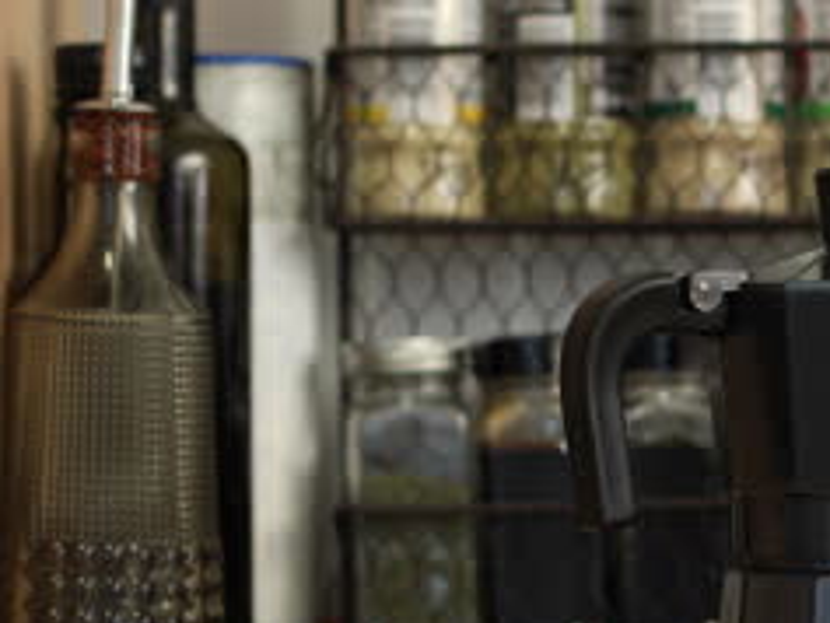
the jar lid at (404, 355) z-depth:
4.1 ft
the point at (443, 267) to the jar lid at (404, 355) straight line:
0.3 ft
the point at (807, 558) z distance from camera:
3.5 ft
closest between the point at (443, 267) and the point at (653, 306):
the point at (653, 306)
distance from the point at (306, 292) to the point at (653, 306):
0.9 ft
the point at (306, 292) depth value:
4.2 ft
